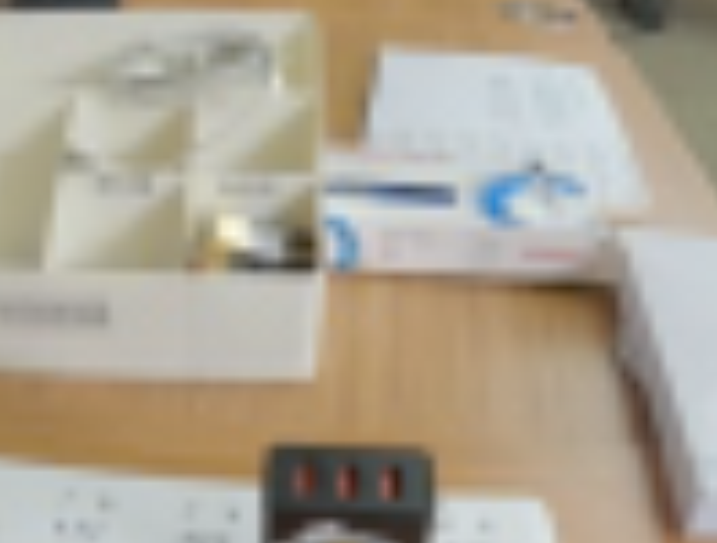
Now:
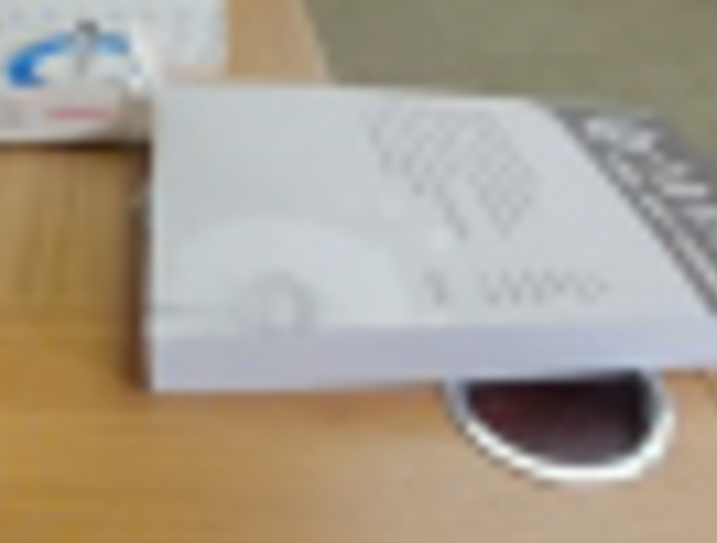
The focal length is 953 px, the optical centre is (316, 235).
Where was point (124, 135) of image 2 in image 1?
[589, 278]
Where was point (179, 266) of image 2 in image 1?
[704, 421]
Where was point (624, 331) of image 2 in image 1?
out of view
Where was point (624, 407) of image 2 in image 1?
out of view
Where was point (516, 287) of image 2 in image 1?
out of view
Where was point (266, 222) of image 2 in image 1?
out of view
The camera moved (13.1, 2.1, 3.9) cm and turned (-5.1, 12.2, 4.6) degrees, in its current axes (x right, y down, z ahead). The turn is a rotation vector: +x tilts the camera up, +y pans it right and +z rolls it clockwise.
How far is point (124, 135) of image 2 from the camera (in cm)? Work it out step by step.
Same point in image 1: (589, 278)
Lens distortion: too large to triangulate
Estimated depth ≈ 46.8 cm
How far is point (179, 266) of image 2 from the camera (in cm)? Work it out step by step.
Same point in image 1: (704, 421)
Lens distortion: too large to triangulate
Estimated depth ≈ 34.7 cm
